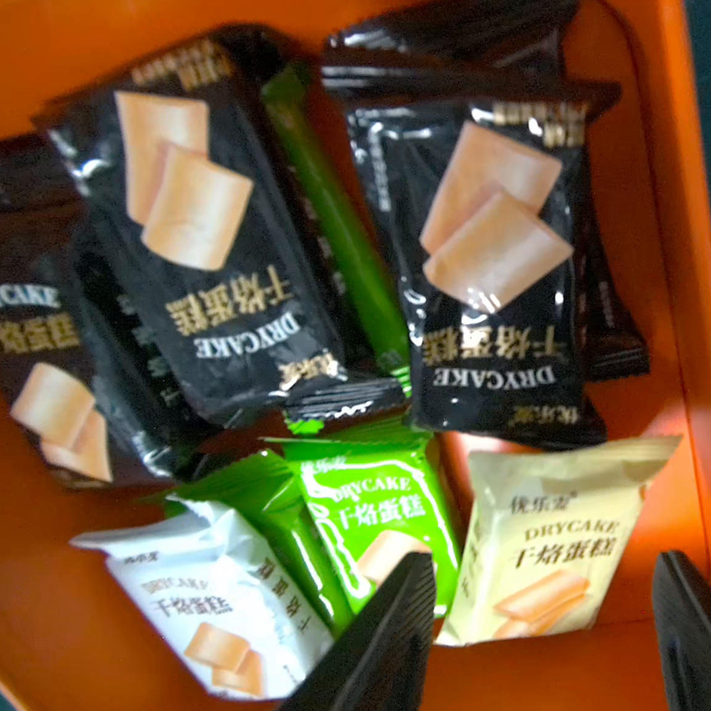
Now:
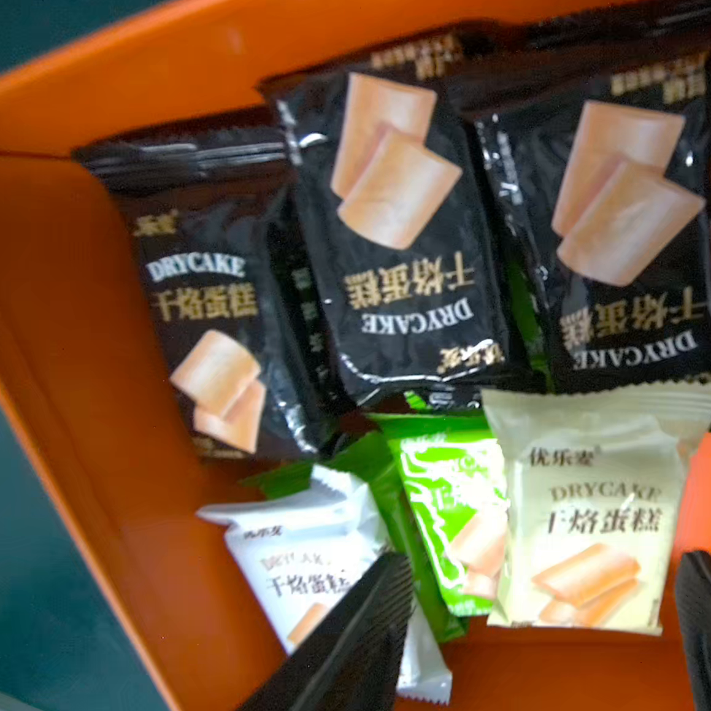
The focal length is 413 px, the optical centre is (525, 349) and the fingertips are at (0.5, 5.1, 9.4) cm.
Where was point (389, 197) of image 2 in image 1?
[189, 218]
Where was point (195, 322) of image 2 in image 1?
[22, 355]
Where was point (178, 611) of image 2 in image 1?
[53, 642]
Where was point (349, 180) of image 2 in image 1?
[144, 204]
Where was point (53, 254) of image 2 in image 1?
out of view
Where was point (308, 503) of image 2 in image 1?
[177, 530]
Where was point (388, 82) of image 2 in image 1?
[154, 97]
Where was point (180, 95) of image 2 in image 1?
out of view
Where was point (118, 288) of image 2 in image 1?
out of view
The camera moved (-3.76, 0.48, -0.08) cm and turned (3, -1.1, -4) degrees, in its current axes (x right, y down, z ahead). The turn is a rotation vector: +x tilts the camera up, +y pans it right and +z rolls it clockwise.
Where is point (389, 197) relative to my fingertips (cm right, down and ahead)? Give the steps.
Match in image 1: (189, 218)
Lens distortion: small
Corrected for the turn = (189, 218) rotated by (-3, 1.1, 4) degrees = (216, 221)
Shift in x = 216 − 389 = -173 px
Pixels from centre = 216 − 525 = -309 px
Depth = (focal length × move right − pixels from centre × move ahead) ÷ shift = (413 × (-3.76) − (-309) × (-0.08)) ÷ (-173) = (-1552.88 − 24.72) ÷ (-173) = -1577.6 ÷ (-173) = 9.1 cm
Right of the camera ≈ -3.0 cm
Down from the camera ≈ -3.1 cm
Offset = (right, down, depth) − fingertips = (-3.0, -3.1, 9.1) − (0.5, 5.1, 9.4) = (-3.5, -8.2, -0.3) cm
Between the fingers? no
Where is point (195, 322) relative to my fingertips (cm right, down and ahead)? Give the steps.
Match in image 1: (22, 355)
Lens distortion: small
Corrected for the turn = (22, 355) rotated by (-3, 1.1, 4) degrees = (41, 342)
Shift in x = 41 − 195 = -154 px
Pixels from centre = 41 − 525 = -484 px
Depth = (focal length × move right − pixels from centre × move ahead) ÷ shift = (413 × (-3.76) − (-484) × (-0.08)) ÷ (-154) = (-1552.88 − 38.72) ÷ (-154) = -1591.6 ÷ (-154) = 10.3 cm
Right of the camera = (x − centre x) × depth ÷ focal length = (195 − 525) × 10.3 ÷ 413 = -8.2 cm
Down from the camera = (y − centre y) × depth ÷ focal length = (322 − 349) × 10.3 ÷ 413 = -0.7 cm
Offset = (right, down, depth) − fingertips = (-8.2, -0.7, 10.3) − (0.5, 5.1, 9.4) = (-8.7, -5.8, 0.9) cm
Between the fingers? no
